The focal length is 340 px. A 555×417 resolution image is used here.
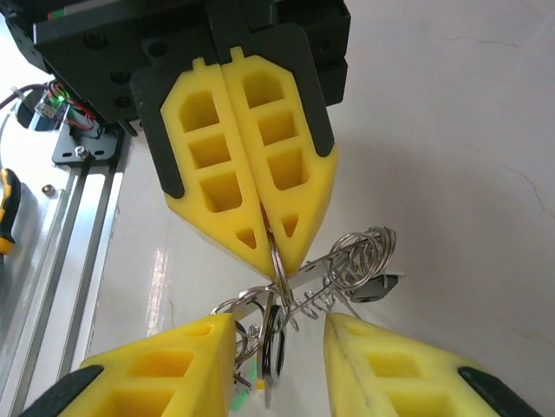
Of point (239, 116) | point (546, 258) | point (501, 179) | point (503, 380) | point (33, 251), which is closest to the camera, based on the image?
point (239, 116)

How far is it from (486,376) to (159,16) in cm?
12.1

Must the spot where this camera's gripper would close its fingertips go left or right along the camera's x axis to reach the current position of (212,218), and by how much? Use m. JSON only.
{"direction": "left", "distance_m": 0.019}

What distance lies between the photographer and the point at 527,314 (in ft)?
0.89

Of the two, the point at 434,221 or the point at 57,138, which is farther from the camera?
the point at 57,138

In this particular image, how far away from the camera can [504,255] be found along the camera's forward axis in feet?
0.97

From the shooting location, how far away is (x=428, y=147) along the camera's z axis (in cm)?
35.7

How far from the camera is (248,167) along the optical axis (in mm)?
95

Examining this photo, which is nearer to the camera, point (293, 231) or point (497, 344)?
point (293, 231)

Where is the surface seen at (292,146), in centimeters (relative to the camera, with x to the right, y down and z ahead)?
(0.5, -1.8, 9.7)

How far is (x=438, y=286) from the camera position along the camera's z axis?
285mm

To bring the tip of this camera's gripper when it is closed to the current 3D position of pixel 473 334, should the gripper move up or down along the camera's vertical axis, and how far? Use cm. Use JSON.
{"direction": "down", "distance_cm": 6.5}

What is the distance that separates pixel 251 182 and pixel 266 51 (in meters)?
0.04

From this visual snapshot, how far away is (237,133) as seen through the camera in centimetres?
9.6

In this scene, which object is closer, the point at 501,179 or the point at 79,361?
the point at 79,361

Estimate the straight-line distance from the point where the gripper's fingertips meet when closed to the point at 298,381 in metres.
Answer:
0.19

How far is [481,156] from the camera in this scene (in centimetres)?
34.8

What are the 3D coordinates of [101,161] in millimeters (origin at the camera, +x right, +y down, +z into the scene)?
(-185, -50, 358)

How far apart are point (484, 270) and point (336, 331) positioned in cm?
26.9

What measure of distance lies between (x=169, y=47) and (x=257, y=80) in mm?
31

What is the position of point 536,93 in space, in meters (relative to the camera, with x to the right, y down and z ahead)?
(0.301, -0.133, 0.389)

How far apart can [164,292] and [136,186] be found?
0.390 feet

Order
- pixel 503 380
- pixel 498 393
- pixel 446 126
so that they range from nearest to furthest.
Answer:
pixel 498 393 < pixel 503 380 < pixel 446 126

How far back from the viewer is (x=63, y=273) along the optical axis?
0.30 metres

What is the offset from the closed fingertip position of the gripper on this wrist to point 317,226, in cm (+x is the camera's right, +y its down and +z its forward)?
(1.1, -2.8, 0.9)

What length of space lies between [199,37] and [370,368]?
4.02 inches

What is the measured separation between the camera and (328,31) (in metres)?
0.13
